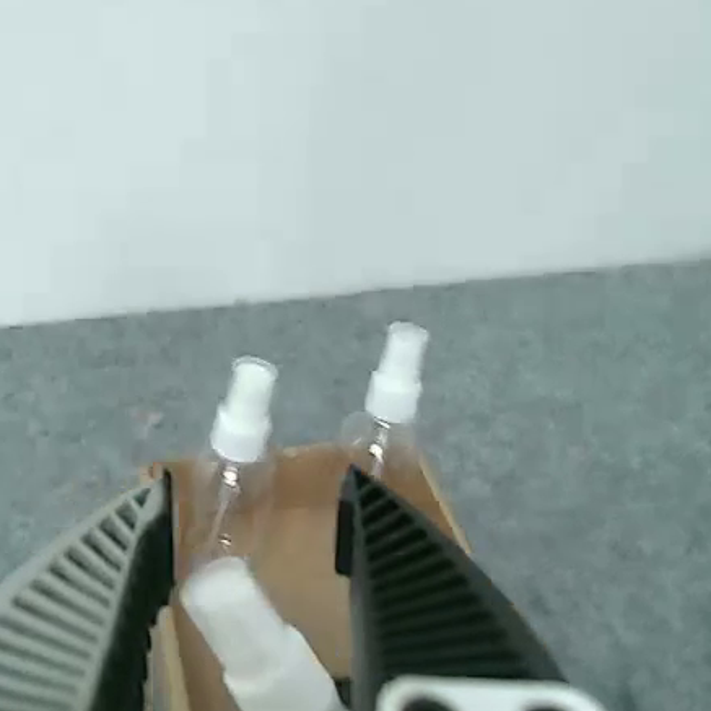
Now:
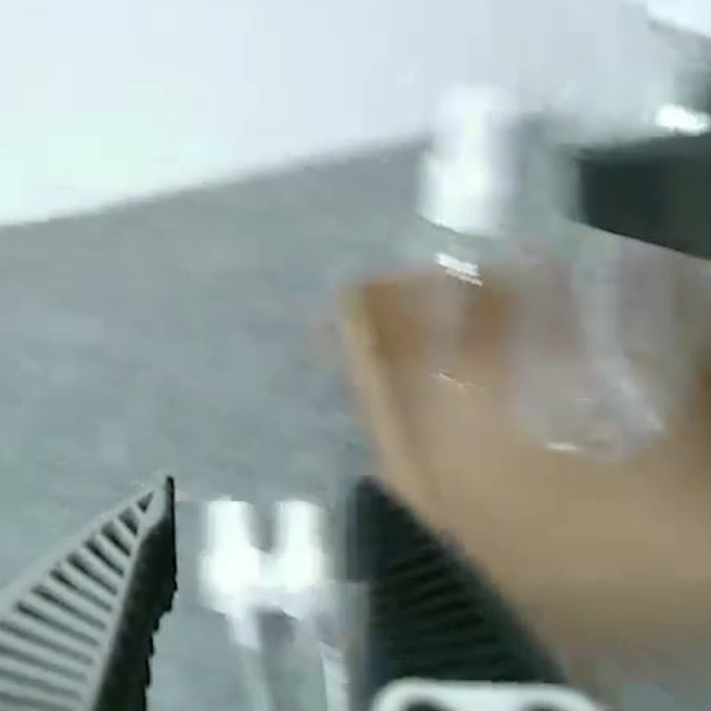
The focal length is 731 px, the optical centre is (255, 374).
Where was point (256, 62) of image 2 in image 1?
[87, 227]
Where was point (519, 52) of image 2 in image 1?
[307, 245]
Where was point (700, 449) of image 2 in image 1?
hidden
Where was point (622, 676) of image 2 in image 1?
out of view
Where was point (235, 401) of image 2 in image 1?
[37, 544]
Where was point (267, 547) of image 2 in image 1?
hidden
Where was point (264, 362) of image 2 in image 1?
[67, 506]
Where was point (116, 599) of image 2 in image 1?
on the gripper
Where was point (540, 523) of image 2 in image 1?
hidden
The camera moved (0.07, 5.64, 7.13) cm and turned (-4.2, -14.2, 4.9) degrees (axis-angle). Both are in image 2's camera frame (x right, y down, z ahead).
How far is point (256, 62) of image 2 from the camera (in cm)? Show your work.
Match in image 1: (87, 227)
Lens distortion: small
Without the rotation = (87, 227) rotated by (4.2, 14.2, -4.9) degrees = (256, 182)
Disparity in y = 182 - 62 = 120 px
Pixels from centre = 182 - 374 = -192 px
Depth = (focal length × move down - pixels from centre × move ahead) / disparity = (731 × 5.64 - (-192) × 7.13) / 120 = (4122.84 - (-1368.96)) / 120 = 5491.8 / 120 = 45.8 cm
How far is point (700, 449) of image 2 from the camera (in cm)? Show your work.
Match in image 1: hidden, so can't triangulate
Depth by eye ≈ 31.2 cm
